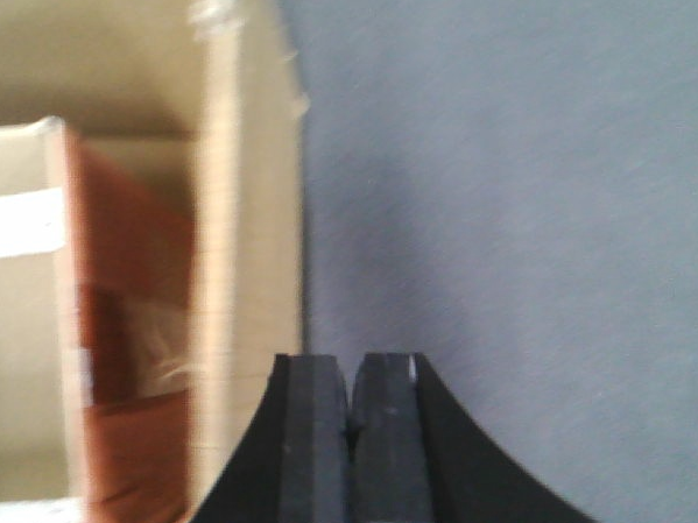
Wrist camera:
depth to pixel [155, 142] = 37cm.
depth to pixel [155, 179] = 38cm.
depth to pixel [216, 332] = 18cm.
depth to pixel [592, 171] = 36cm.
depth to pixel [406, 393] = 10cm.
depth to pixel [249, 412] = 20cm.
